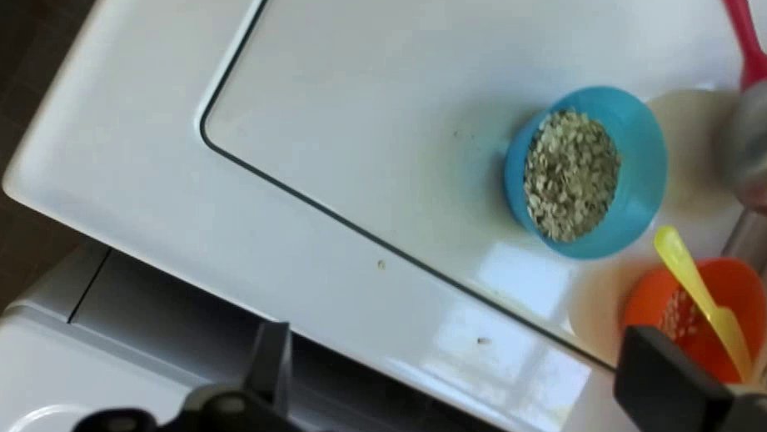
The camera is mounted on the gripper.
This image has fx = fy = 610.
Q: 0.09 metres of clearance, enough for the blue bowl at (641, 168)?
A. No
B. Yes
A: A
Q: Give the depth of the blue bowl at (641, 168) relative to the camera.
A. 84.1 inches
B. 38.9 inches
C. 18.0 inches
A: C
